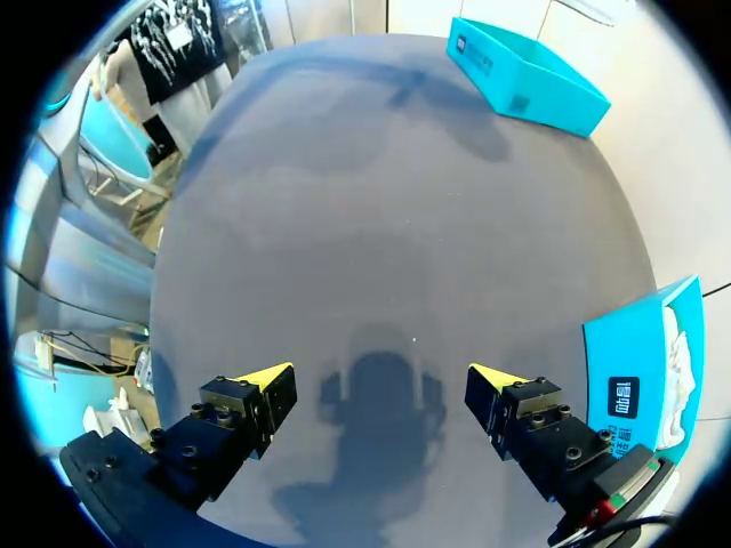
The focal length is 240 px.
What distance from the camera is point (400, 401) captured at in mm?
228

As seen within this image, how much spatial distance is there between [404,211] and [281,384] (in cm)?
24.5

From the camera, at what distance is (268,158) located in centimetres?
31.5

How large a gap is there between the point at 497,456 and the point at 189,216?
0.559 meters

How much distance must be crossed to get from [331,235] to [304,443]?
0.244 meters

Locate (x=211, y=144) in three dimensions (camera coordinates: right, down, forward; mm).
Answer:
(-344, -276, 337)

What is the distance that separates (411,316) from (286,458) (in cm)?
22.5

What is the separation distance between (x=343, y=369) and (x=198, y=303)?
21.6 cm

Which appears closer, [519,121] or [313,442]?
[313,442]

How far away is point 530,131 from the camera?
34.3 cm

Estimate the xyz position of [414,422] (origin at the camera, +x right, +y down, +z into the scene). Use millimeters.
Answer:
(34, 150, 221)

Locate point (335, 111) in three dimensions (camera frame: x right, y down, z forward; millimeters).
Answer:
(-83, -302, 345)

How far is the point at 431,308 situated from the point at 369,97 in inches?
15.63

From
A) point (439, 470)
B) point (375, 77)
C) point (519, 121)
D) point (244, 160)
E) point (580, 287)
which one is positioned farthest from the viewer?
point (375, 77)

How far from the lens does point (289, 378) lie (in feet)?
0.318

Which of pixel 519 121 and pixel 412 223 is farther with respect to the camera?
pixel 519 121

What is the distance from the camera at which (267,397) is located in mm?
77

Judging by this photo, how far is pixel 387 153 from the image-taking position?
0.313 meters

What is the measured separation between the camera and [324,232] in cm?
27.8

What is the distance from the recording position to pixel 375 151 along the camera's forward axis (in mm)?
314

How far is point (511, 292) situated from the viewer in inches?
10.16

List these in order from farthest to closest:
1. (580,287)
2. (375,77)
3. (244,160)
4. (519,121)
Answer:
(375,77) > (519,121) > (244,160) > (580,287)

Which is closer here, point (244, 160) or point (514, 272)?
point (514, 272)
